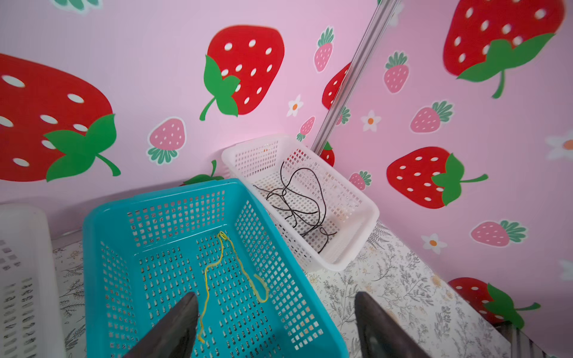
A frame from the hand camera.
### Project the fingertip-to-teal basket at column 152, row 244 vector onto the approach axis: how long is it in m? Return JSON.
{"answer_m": 0.232}

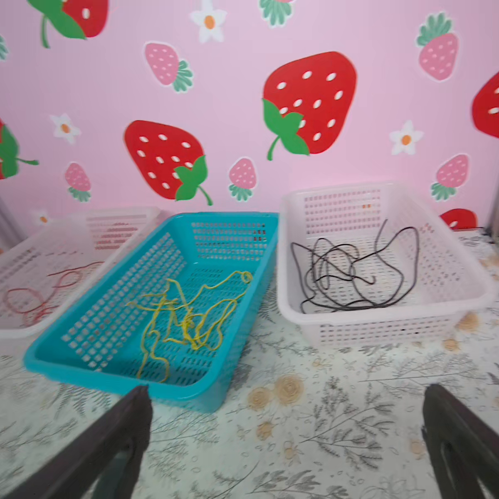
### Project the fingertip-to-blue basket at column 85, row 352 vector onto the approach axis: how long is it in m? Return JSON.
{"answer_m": 0.233}

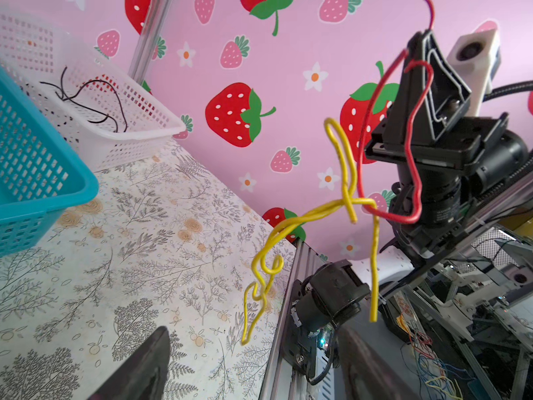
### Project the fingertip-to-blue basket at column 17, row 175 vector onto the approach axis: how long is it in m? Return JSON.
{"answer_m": 0.211}

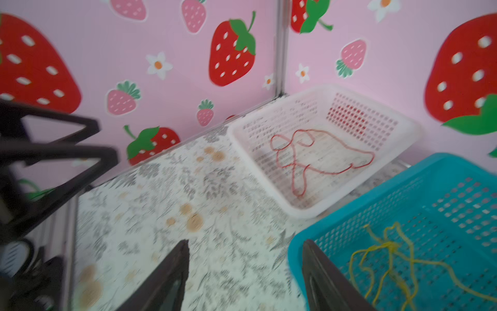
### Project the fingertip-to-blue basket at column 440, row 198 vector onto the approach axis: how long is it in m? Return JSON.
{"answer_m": 0.186}

